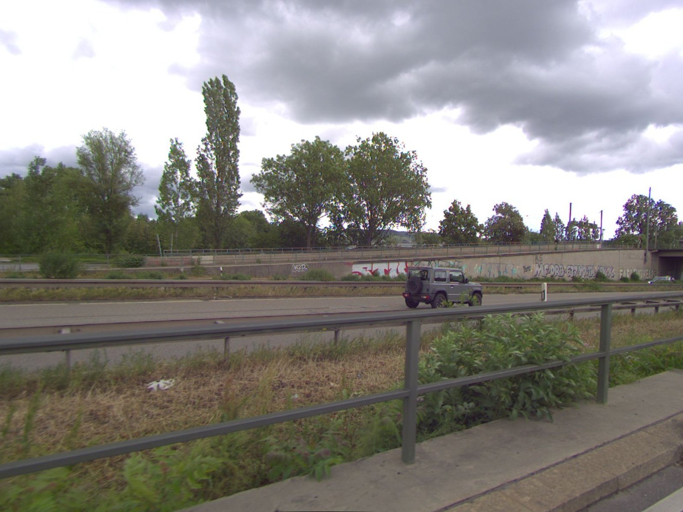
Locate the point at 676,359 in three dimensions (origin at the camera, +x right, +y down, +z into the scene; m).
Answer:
(4.41, 1.31, 5.72)

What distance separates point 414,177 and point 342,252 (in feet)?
44.5

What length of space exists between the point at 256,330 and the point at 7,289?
12182mm

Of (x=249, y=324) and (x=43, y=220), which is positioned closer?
(x=249, y=324)

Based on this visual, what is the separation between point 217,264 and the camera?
33.1 m

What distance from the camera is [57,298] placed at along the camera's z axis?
1423cm

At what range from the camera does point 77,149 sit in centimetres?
3922

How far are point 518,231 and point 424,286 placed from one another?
64408mm

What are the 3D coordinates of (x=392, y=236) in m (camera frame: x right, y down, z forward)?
(7.80, -2.97, 65.68)

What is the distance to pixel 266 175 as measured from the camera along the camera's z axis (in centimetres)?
4635

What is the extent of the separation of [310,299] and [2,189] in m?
40.9

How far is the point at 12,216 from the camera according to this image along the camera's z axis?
121 feet

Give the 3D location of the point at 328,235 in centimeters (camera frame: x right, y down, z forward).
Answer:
(-191, -293, 6233)

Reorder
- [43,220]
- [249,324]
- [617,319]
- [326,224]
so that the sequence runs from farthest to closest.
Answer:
[326,224], [43,220], [617,319], [249,324]

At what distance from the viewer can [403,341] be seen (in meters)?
8.20

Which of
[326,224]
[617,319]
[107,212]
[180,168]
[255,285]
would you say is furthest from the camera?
[326,224]

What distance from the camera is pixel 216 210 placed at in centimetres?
4629

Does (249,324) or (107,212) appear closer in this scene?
(249,324)

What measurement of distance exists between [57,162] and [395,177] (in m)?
37.2

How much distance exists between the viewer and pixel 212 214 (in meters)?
46.4

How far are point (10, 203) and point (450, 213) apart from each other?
183ft

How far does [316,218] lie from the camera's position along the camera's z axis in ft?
185

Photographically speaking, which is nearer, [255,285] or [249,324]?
[249,324]
